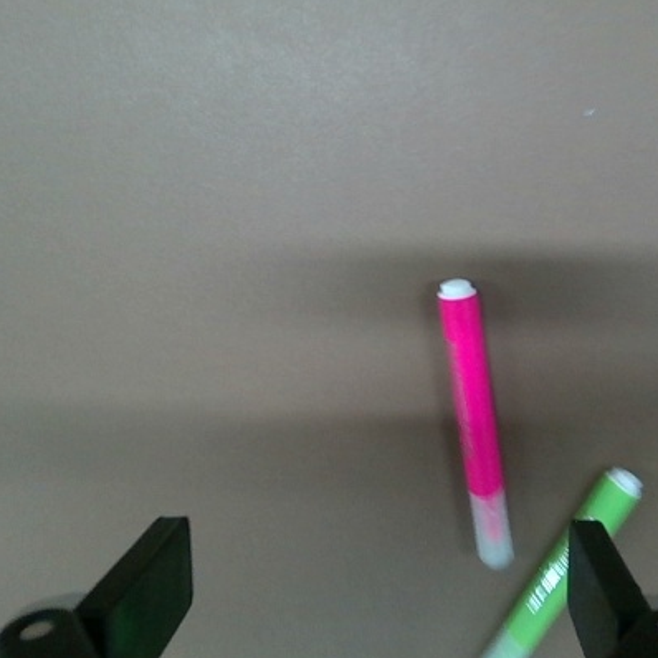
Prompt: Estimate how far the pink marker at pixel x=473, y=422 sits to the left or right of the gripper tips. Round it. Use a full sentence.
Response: The side offset from the fingertips to the pink marker at pixel x=473, y=422 works out to 3 cm right.

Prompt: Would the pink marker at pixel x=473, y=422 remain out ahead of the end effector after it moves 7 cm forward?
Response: yes

